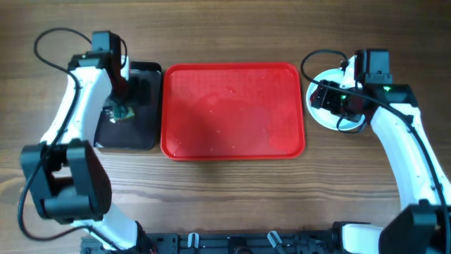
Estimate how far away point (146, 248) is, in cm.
71.0
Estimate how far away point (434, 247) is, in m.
0.434
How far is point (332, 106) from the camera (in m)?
0.717
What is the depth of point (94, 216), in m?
0.485
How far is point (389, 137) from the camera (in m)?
0.509
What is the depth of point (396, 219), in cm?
43.9
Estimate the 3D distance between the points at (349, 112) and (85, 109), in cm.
51.3
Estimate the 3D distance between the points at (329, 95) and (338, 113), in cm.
4.7
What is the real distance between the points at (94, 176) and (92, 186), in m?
0.014
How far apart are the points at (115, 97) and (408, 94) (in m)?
0.582
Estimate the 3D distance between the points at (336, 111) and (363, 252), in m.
0.296
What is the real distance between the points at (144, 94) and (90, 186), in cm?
37.7
